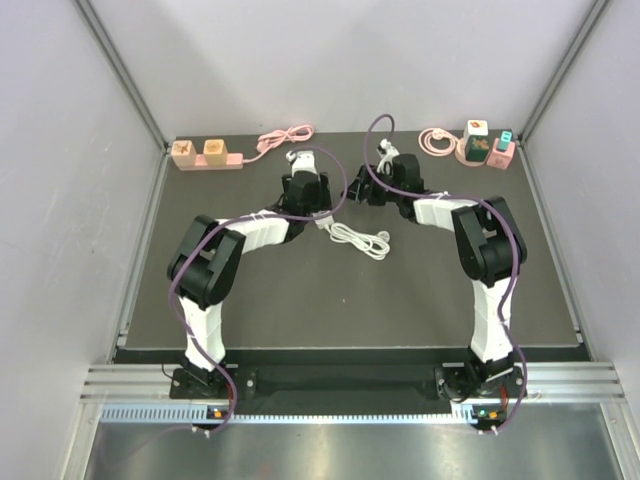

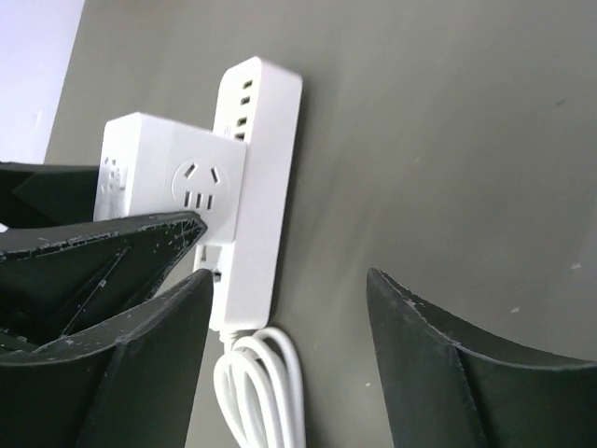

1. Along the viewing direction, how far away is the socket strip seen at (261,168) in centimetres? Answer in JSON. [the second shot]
{"estimate_cm": 20.8}
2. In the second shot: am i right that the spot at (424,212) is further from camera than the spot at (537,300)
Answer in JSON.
{"estimate": true}
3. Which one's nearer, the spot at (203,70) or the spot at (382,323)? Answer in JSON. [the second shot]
{"estimate": "spot at (382,323)"}
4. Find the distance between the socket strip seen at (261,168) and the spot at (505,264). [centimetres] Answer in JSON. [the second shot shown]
{"estimate_cm": 13.1}
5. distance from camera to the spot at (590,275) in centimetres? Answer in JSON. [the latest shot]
{"estimate_cm": 13.6}
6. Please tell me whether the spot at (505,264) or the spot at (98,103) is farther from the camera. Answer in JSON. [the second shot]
{"estimate": "spot at (98,103)"}
